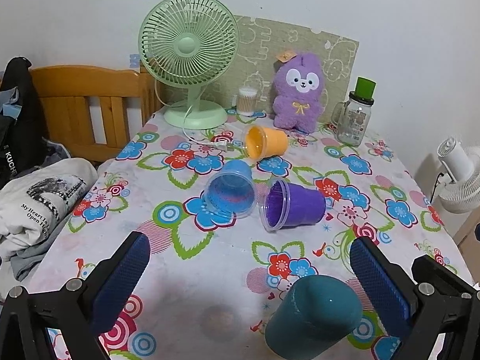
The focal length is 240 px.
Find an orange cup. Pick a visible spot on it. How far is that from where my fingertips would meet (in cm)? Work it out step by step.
Where the fingertips would meet: pixel (247, 227), depth ≈ 13.1 cm
Orange cup: pixel (262, 143), depth ≈ 49.9 cm
Ahead = object depth - fingertip depth = 49.9 - 13.1 = 36.8 cm
Right of the fingertips ≈ 3.0 cm
Down from the fingertips ≈ -7.9 cm
Straight-line distance = sqrt(ahead^2 + right^2 + down^2) = sqrt(36.8^2 + 3.0^2 + (-7.9)^2) = 37.8 cm
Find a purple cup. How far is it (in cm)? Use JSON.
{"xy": [286, 205], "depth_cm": 30.9}
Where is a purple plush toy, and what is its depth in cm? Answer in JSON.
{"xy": [299, 81], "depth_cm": 60.5}
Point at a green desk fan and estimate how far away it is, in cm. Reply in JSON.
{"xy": [190, 35], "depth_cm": 42.4}
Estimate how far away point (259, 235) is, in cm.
34.0
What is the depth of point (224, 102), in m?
0.72
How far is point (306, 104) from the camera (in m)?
0.61
